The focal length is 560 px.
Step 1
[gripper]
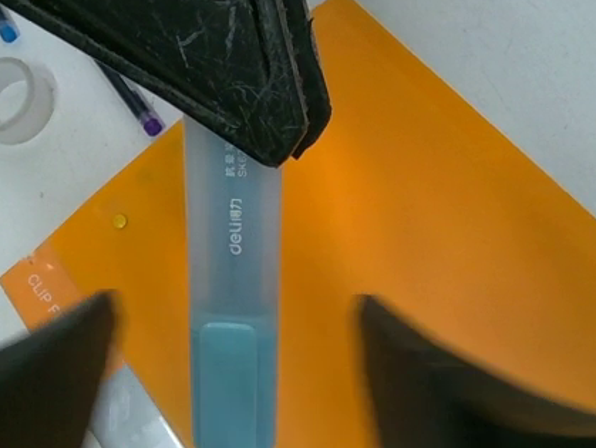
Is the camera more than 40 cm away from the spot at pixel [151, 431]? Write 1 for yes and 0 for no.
0
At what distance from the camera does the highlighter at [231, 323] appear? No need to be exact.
approx. 13 cm
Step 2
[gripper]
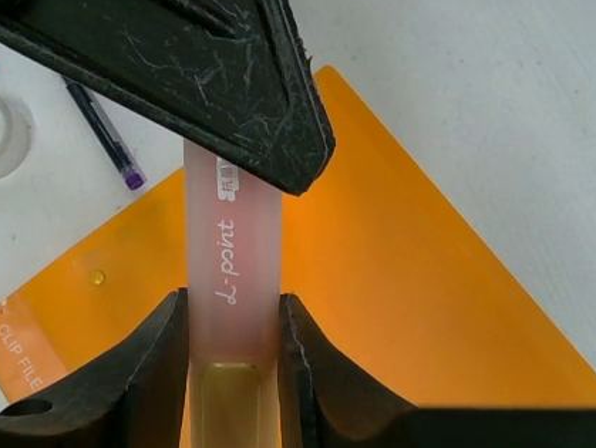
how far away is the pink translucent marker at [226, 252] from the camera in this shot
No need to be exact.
approx. 14 cm
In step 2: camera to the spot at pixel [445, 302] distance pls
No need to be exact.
approx. 29 cm
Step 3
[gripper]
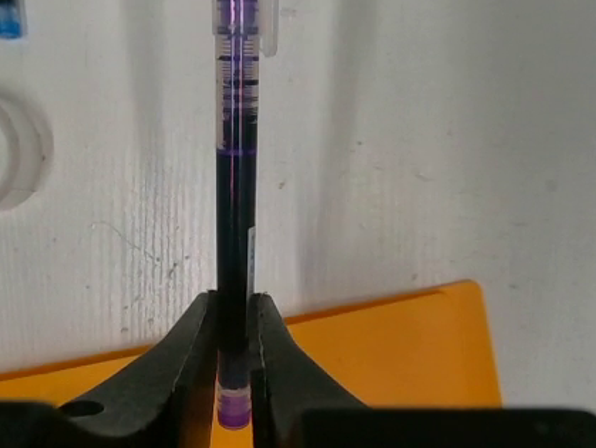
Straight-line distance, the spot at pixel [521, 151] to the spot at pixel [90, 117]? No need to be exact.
approx. 18 cm
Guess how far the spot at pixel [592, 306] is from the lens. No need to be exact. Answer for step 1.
approx. 25 cm
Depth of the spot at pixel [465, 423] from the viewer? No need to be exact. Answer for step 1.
approx. 7 cm
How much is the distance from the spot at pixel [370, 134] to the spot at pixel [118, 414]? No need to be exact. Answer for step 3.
approx. 18 cm
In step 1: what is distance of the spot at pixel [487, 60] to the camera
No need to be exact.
approx. 29 cm
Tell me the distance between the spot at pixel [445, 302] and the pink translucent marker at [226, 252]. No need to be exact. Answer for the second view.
approx. 18 cm
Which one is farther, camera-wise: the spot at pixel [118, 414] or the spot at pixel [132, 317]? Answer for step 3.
the spot at pixel [132, 317]
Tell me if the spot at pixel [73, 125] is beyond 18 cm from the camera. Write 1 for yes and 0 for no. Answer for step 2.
1
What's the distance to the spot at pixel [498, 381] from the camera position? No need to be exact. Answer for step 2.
approx. 28 cm
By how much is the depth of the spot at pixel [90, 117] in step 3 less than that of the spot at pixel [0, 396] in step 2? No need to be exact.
6 cm
